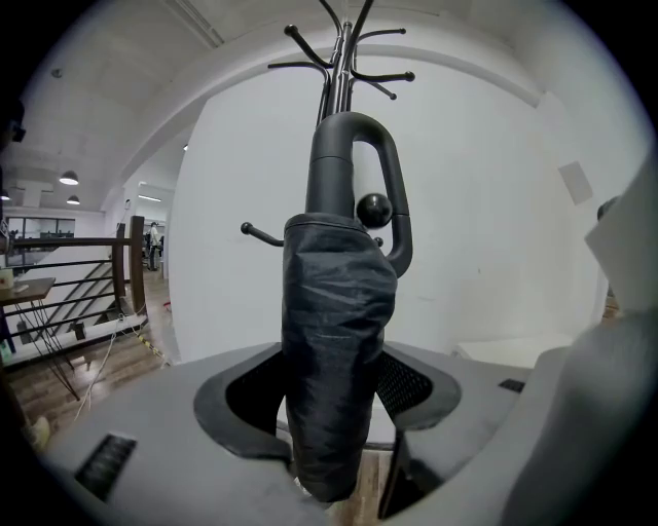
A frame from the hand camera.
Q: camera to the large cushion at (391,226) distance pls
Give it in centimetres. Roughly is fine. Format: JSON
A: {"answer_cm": null}
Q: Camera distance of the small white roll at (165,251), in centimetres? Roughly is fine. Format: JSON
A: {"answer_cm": null}
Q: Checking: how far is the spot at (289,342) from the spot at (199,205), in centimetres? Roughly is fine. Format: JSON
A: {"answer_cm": 97}
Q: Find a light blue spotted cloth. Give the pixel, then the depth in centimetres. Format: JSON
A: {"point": null, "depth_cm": null}
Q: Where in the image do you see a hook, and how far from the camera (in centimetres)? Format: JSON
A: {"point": [371, 211], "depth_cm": 10}
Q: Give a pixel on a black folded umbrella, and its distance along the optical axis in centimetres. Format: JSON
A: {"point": [334, 349], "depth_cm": 7}
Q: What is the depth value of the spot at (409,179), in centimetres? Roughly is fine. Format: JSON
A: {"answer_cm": 47}
